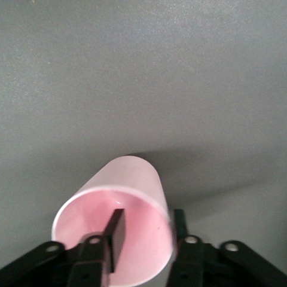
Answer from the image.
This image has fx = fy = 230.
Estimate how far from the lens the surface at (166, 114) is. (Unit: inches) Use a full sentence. The surface at (166, 114) is at a depth of 7.9 in.
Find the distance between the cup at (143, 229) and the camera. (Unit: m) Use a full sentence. The cup at (143, 229) is at a depth of 0.180 m.
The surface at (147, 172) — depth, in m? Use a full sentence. From the viewpoint of this photo, the surface at (147, 172) is 0.170 m away.
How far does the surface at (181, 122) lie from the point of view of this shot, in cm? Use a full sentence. The distance from the camera to the surface at (181, 122) is 20.2 cm.
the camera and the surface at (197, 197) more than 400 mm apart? Nope
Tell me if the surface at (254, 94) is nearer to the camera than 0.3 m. Yep
